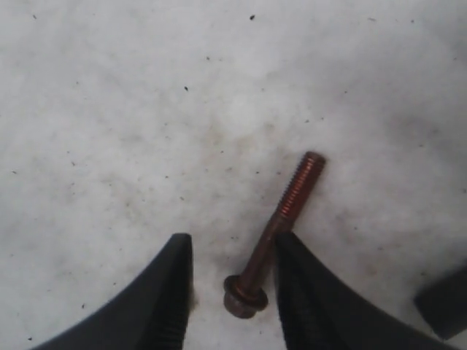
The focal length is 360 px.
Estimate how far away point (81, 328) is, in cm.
6.6
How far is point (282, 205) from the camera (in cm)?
14.5
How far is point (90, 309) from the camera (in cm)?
17.8
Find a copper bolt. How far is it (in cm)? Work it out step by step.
Location: (284, 216)
Edge pixels: (236, 315), (301, 159)
Apparent size = sqrt((301 - 236)**2 + (315 - 159)**2) = 169 px
Actual size ~ 7.1 cm
Depth = focal length * actual size / apparent size = 360 * 7.1 / 169 = 15.1 cm
